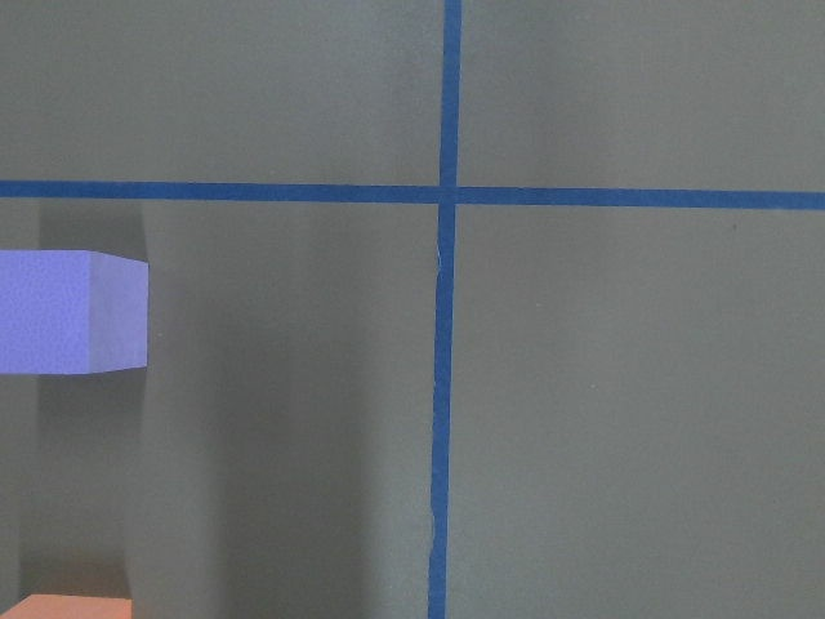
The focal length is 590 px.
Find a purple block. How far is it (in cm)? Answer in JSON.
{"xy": [72, 306], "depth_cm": 28.9}
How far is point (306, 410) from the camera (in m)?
0.347
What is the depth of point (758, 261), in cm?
34.2
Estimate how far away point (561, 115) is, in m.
0.345
